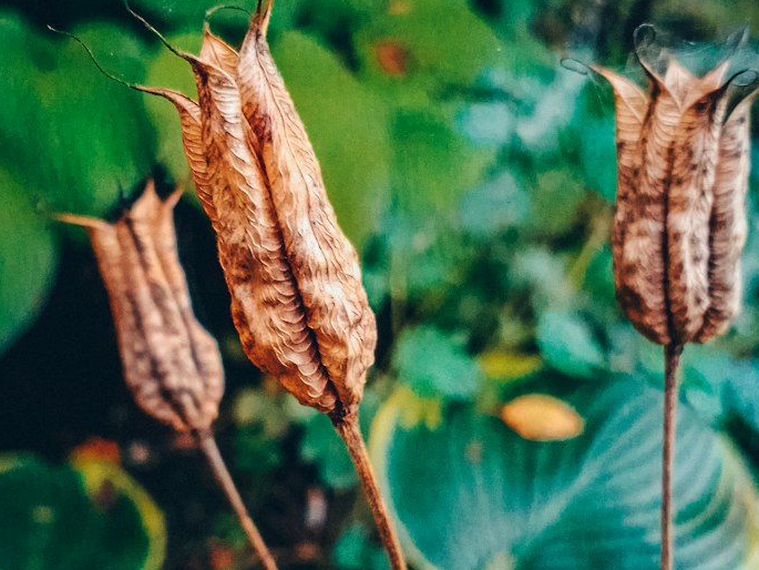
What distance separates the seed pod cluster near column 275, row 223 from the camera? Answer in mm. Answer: 59
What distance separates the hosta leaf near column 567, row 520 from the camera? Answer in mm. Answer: 158
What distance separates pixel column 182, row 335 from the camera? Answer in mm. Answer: 86
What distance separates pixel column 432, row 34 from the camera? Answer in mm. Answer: 179
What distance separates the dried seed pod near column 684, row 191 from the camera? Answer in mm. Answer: 72
